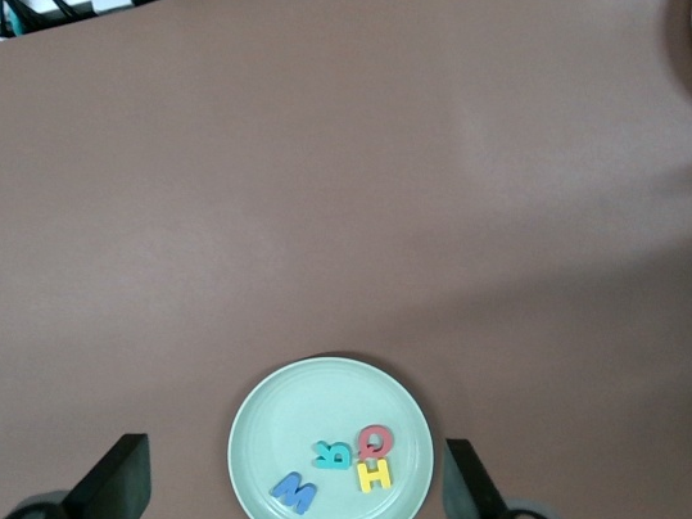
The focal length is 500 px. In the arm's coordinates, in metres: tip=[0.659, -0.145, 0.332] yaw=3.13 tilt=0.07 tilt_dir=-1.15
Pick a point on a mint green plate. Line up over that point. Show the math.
Mint green plate: at (317, 398)
Going straight down, the gripper lands at: (329, 328)
Error right in the picture ≈ -0.012 m
Error up in the picture ≈ -0.070 m
Picture right, in the arm's axes = (cos(yaw), sin(yaw)) = (cos(3.13), sin(3.13)) = (-1.000, 0.012)
Picture up, in the arm's axes = (-sin(yaw), cos(yaw)) = (-0.012, -1.000)
Move = error right * picture right + error up * picture up = -0.012 * (-1.000, 0.012) + (-0.070) * (-0.012, -1.000) = (0.013, 0.070) m
Target = tip + move = (0.659, -0.145) + (0.013, 0.070) = (0.672, -0.075) m
Distance to move = sqrt(0.013^2 + 0.070^2) = 0.071 m
Lined up before moving (within 0.02 m)? 0.071 >= 0.02, so no
